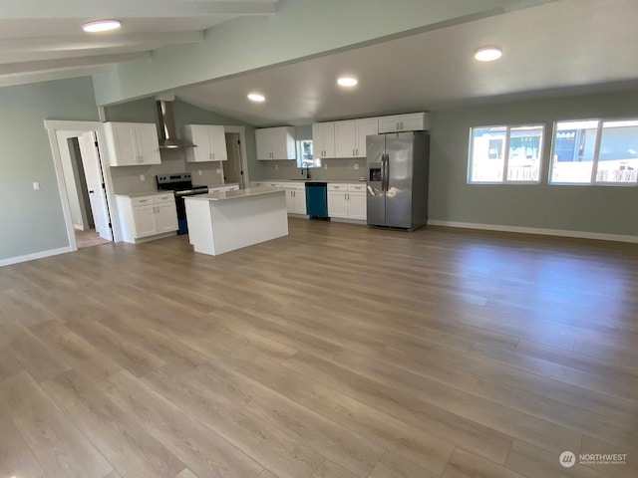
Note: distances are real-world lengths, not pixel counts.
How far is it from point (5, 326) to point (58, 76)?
12.8ft

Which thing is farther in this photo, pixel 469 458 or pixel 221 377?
pixel 221 377

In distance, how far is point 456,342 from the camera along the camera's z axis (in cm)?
278

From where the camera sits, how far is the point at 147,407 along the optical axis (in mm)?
2162

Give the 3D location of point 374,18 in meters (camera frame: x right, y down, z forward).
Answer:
(0.40, -1.61, 2.55)

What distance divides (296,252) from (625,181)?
17.2ft

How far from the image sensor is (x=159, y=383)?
2.39 meters

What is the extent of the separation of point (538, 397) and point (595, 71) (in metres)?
4.32

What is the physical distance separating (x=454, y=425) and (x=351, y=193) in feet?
19.3

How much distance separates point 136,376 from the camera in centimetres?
247

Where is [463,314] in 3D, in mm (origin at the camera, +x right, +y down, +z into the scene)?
(1338, 699, 3246)

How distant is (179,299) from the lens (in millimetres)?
3809

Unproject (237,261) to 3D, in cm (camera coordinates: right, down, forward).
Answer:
(-119, 33, 511)

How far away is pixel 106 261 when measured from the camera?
5387mm

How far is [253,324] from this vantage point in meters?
3.21

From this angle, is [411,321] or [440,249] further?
[440,249]

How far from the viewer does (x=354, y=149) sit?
7.52m

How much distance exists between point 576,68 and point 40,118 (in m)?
7.62

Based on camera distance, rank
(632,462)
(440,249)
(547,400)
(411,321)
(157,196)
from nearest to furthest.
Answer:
(632,462), (547,400), (411,321), (440,249), (157,196)

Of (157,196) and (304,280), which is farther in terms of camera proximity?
(157,196)

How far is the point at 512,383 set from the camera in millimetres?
2268

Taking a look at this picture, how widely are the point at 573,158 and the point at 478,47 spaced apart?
327 centimetres

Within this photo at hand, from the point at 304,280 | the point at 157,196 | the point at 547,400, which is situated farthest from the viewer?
the point at 157,196
